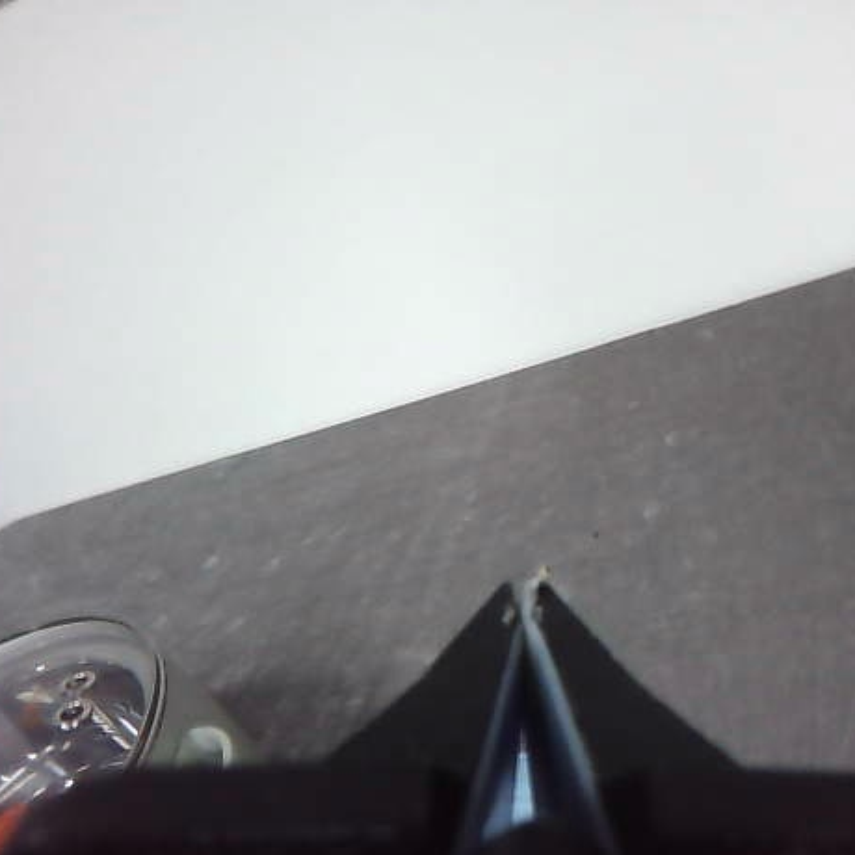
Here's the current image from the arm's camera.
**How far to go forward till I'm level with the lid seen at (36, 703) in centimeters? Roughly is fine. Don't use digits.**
twenty-six centimetres

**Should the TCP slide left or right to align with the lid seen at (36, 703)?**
left

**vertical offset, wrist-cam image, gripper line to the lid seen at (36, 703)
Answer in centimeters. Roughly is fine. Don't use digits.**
down twenty-two centimetres

